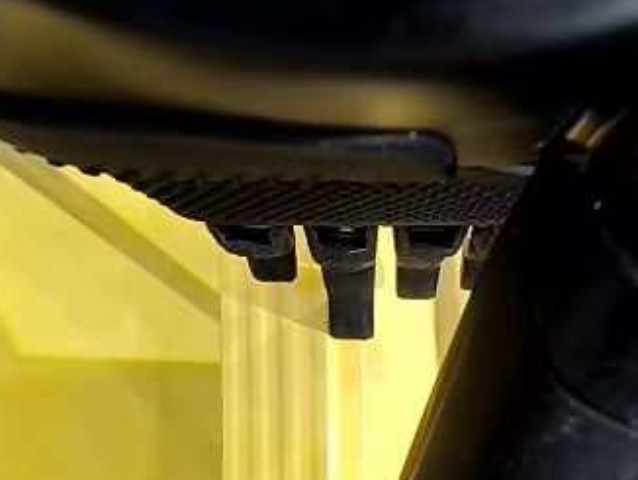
(1) How far away does pixel x=609, y=288 sit from the point where this was shot?
Solution: ~5.8 cm
(2) Which is farther out, pixel x=623, y=106 or pixel x=319, y=212?
Solution: pixel x=319, y=212
(3) Distance, pixel x=447, y=377 to pixel x=319, y=212?
Solution: ~3.3 cm
